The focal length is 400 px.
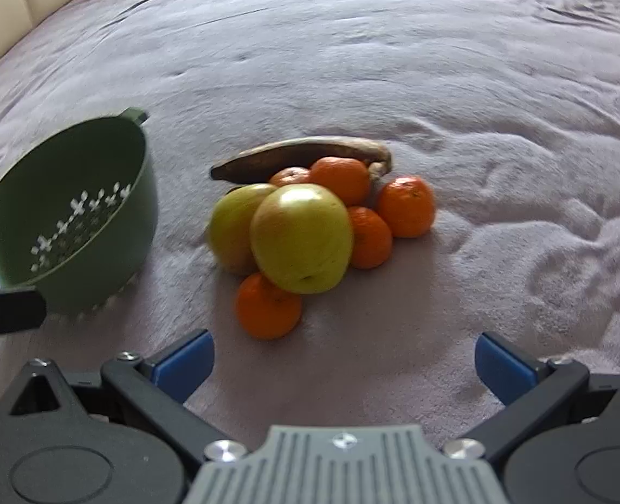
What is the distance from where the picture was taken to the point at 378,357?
0.251m

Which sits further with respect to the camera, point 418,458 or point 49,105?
point 49,105

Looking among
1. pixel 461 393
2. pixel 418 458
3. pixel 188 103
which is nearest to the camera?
pixel 418 458

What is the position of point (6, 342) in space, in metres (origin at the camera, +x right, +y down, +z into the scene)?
(-0.288, 0.086, 0.297)

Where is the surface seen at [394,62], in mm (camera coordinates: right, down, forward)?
(103, -237, 464)

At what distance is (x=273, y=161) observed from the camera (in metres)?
0.342

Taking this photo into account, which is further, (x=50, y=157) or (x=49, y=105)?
(x=49, y=105)

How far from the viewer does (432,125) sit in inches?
14.89

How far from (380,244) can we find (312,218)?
0.068 meters

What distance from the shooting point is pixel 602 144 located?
0.332m

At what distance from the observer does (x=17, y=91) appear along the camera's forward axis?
0.699m

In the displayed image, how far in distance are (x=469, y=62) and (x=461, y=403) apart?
414mm

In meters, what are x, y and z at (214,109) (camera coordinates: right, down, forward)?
(-0.116, -0.169, 0.458)

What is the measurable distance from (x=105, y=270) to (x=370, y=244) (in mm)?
188

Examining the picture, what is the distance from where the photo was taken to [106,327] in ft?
0.964

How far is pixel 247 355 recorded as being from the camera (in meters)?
0.265

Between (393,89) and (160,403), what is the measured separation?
42.6 cm

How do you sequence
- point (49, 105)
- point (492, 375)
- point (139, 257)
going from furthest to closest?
1. point (49, 105)
2. point (139, 257)
3. point (492, 375)

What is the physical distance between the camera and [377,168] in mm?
298

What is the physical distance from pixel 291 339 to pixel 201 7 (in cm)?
80.6

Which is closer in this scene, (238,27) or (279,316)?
(279,316)

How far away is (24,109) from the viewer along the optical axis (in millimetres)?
613

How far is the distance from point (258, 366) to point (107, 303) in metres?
0.148
